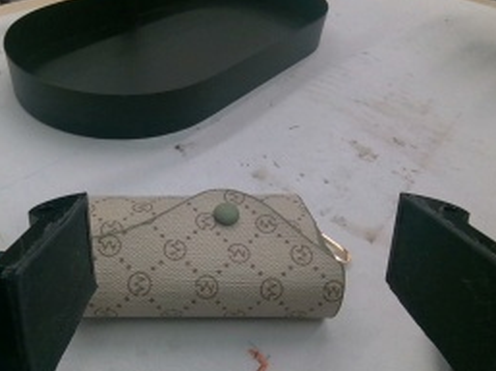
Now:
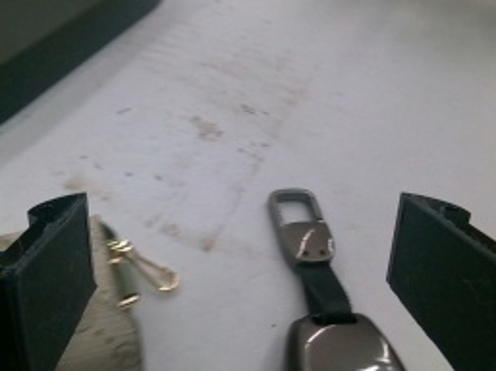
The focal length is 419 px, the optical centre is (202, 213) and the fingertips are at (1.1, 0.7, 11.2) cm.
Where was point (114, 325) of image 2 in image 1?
[328, 266]
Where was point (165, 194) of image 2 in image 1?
[333, 194]
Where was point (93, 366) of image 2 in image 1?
[308, 292]
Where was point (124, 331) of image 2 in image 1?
[334, 271]
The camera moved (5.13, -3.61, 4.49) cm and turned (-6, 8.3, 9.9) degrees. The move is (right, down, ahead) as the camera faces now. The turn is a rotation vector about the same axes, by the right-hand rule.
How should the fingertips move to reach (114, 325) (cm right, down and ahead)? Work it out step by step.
Match in image 1: (328, 266)
Lens distortion: small
With the camera's turn undone = (328, 266) rotated by (6, -8.3, -9.9) degrees = (267, 205)
Shift in x = 267 − 114 = 153 px
Pixels from centre = 267 − 202 = 65 px
Depth = (focal length × move right − pixels from centre × move ahead) / shift = (419 × 5.13 − 65 × 4.49) / 153 = (2149.47 − 291.85) / 153 = 1857.62 / 153 = 12.1 cm
Right of the camera = (x − centre x) × depth / focal length = (114 − 202) × 12.1 / 419 = -2.5 cm
Down from the camera = (y − centre y) × depth / focal length = (325 − 213) × 12.1 / 419 = 3.2 cm
From the fingertips = (right, down, depth) − fingertips = (-2.5, 3.2, 12.1) − (1.1, 0.7, 11.2) = (-3.6, 2.5, 0.9) cm
Between the fingers? no
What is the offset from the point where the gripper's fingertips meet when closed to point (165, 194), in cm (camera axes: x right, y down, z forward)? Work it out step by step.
Match in image 1: (333, 194)
Lens distortion: small
With the camera's turn undone = (333, 194) rotated by (6, -8.3, -9.9) degrees = (261, 134)
Shift in x = 261 − 165 = 96 px
Pixels from centre = 261 − 202 = 59 px
Depth = (focal length × move right − pixels from centre × move ahead) / shift = (419 × 5.13 − 59 × 4.49) / 96 = (2149.47 − 264.91) / 96 = 1884.56 / 96 = 19.6 cm
Right of the camera = (x − centre x) × depth / focal length = (165 − 202) × 19.6 / 419 = -1.7 cm
Down from the camera = (y − centre y) × depth / focal length = (194 − 213) × 19.6 / 419 = -0.9 cm
From the fingertips = (right, down, depth) − fingertips = (-1.7, -0.9, 19.6) − (1.1, 0.7, 11.2) = (-2.8, -1.6, 8.4) cm
Between the fingers? no
